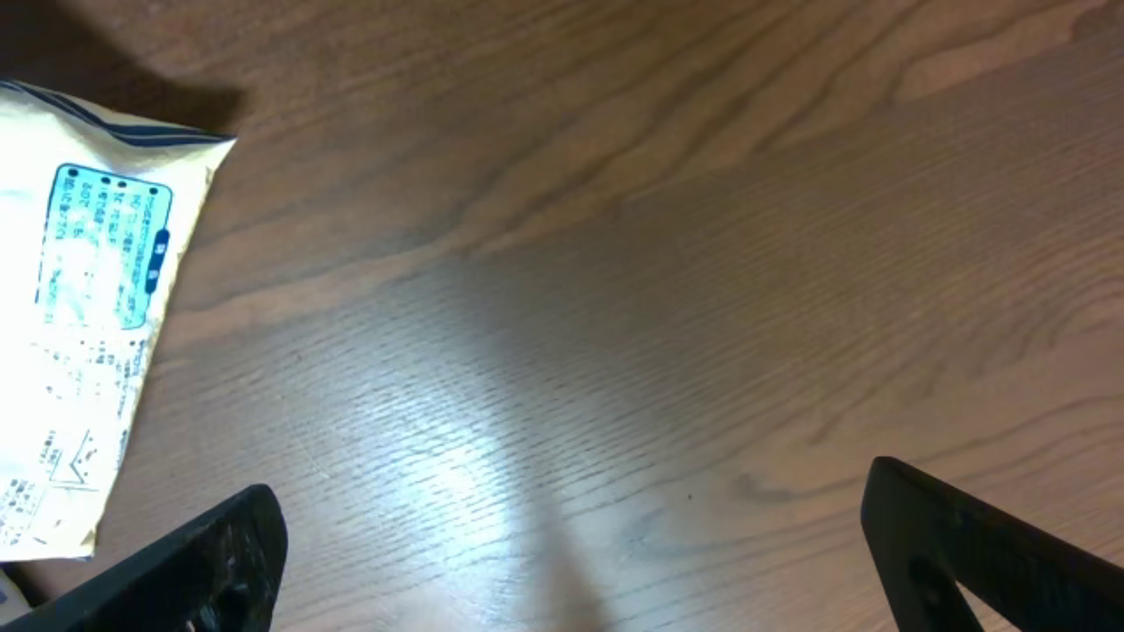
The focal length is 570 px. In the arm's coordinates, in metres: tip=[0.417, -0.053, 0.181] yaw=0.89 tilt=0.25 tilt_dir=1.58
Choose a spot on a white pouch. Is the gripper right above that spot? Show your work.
White pouch: at (108, 172)
Going straight down, the gripper lands at: (484, 283)
Offset right in the picture ≈ -0.131 m
Offset up in the picture ≈ 0.054 m
Picture right, in the arm's axes = (cos(yaw), sin(yaw)) = (cos(0.89), sin(0.89)) = (0.629, 0.777)
Picture up, in the arm's axes = (-sin(yaw), cos(yaw)) = (-0.777, 0.629)
Move = offset right × picture right + offset up × picture up = -0.131 × (0.629, 0.777) + 0.054 × (-0.777, 0.629) = (-0.124, -0.068) m
Goal = tip + move = (0.417, -0.053) + (-0.124, -0.068) = (0.293, -0.121) m
Length of the move = √((-0.124)² + (-0.068)²) = 0.141 m
Lined up (within 0.02 m)? 0.141 ≥ 0.02, so no
